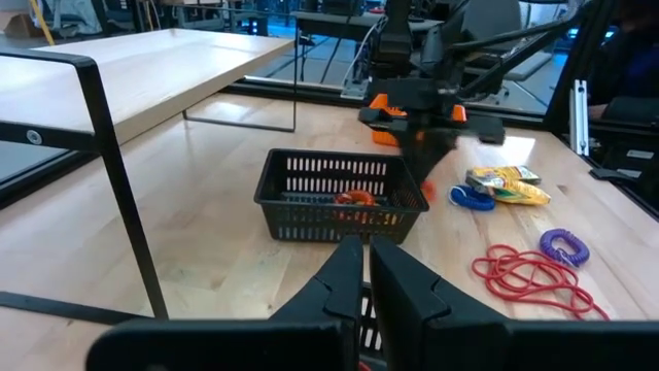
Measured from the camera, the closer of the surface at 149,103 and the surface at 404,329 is the surface at 404,329.
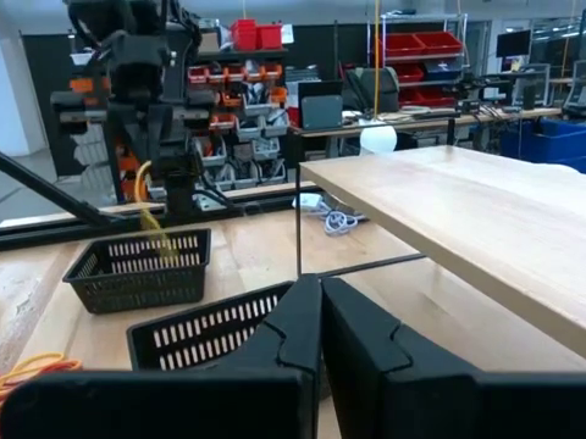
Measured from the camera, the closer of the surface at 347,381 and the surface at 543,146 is the surface at 347,381.
